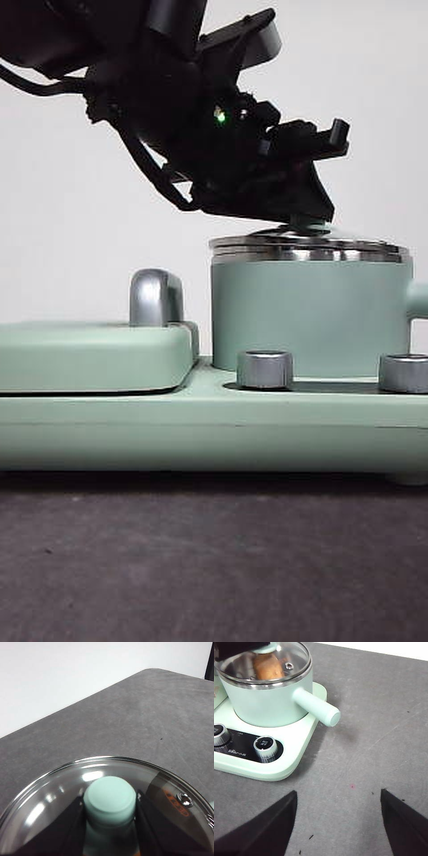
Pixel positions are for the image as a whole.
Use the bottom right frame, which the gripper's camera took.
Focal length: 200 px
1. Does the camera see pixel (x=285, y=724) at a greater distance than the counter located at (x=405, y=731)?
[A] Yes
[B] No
[B] No
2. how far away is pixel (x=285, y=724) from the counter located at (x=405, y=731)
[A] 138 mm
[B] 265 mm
[B] 265 mm
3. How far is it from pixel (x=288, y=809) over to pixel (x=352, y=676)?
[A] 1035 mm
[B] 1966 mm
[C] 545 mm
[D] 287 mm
[C] 545 mm
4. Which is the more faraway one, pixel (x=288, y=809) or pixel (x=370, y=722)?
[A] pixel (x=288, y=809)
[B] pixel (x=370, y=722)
[B] pixel (x=370, y=722)
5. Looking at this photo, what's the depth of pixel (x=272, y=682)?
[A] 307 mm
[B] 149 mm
[A] 307 mm
